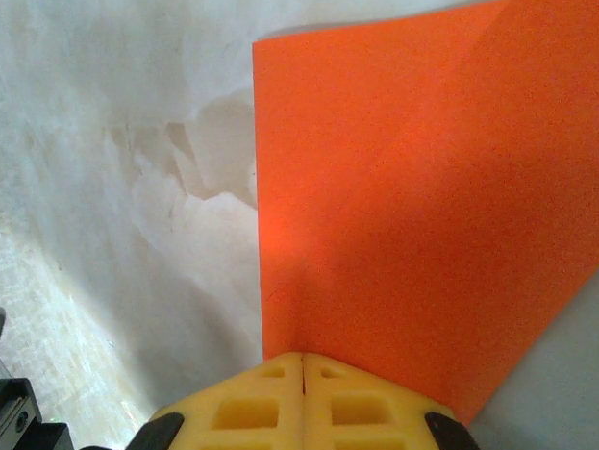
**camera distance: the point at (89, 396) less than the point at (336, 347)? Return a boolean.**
False

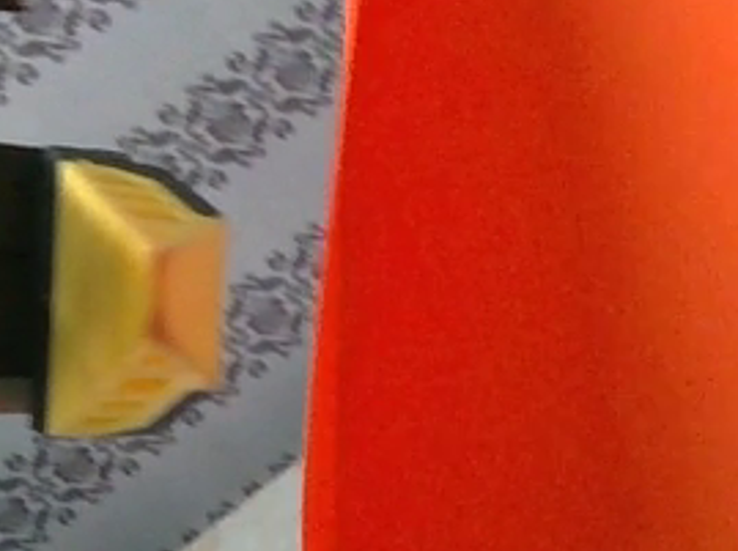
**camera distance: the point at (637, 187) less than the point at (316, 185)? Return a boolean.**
True

